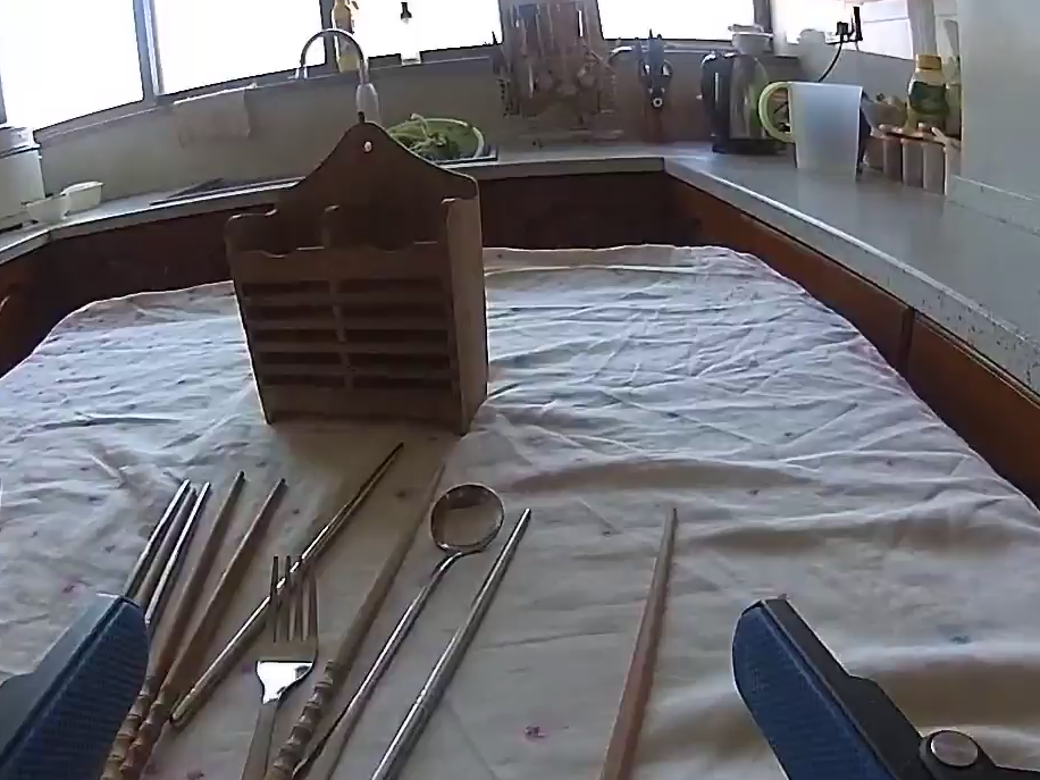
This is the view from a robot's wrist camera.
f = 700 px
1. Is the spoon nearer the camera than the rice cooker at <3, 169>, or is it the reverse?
The spoon.
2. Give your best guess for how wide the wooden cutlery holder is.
160 millimeters.
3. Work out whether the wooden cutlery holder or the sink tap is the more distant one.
The sink tap.
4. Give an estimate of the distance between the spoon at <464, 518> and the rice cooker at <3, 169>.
1890 millimeters.
